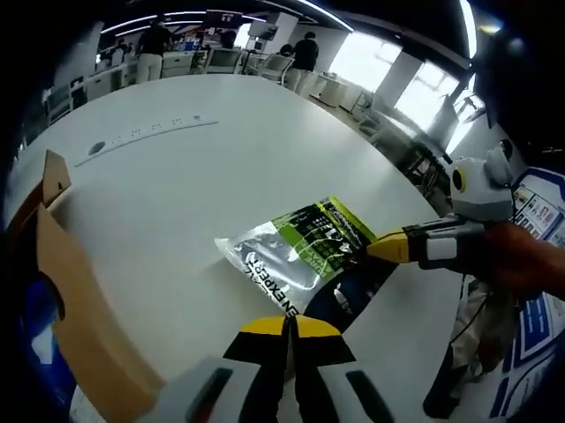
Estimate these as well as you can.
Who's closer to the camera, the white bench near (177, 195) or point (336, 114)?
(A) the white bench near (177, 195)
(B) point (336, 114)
(A) the white bench near (177, 195)
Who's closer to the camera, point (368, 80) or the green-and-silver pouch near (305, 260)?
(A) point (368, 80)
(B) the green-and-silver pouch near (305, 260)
(B) the green-and-silver pouch near (305, 260)
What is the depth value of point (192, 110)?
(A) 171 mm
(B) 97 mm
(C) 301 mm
(C) 301 mm
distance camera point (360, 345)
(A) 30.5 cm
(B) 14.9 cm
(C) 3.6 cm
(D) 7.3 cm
(B) 14.9 cm
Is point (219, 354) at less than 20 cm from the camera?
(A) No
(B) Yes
(B) Yes
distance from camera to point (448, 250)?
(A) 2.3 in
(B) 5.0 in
(B) 5.0 in
